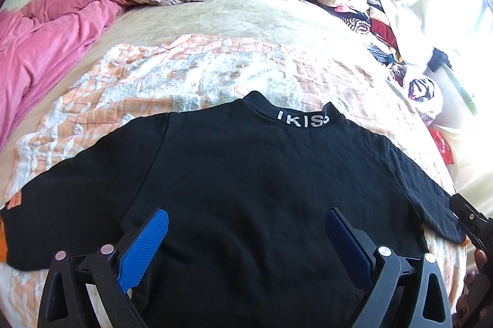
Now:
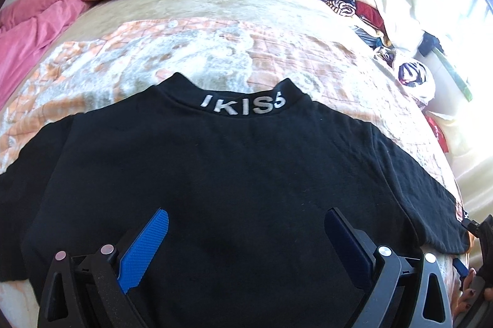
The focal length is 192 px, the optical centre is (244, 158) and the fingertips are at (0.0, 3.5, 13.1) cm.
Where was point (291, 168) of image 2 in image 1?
[336, 164]
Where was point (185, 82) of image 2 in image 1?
[263, 99]
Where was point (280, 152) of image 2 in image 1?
[329, 153]
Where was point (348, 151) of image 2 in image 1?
[369, 154]
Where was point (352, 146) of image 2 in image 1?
[372, 151]
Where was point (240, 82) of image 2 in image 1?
[296, 102]
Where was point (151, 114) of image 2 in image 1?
[243, 121]
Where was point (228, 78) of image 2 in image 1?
[288, 98]
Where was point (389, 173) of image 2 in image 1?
[397, 172]
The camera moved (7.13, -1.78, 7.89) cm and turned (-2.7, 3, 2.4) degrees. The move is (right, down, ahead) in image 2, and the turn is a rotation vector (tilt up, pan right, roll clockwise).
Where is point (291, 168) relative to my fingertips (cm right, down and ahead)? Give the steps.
Match in image 1: (336, 164)
Lens distortion: too large to triangulate
Estimated depth ≈ 16.7 cm
Right of the camera = (x - centre x) · depth / focal length = (291 - 244) · 16.7 / 192 = 4.1 cm
Down from the camera = (y - centre y) · depth / focal length = (168 - 158) · 16.7 / 192 = 0.9 cm
Offset = (right, down, depth) - fingertips = (4.1, 0.9, 16.7) - (0.0, 3.5, 13.1) = (4.1, -2.6, 3.6) cm
Between the fingers? no
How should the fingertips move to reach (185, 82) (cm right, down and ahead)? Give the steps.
Match in image 1: (263, 99)
Lens distortion: too large to triangulate
Estimated depth ≈ 18.6 cm
Right of the camera ≈ -6.2 cm
Down from the camera ≈ -8.1 cm
Offset = (right, down, depth) - fingertips = (-6.2, -8.1, 18.6) - (0.0, 3.5, 13.1) = (-6.2, -11.6, 5.5) cm
Between the fingers? no
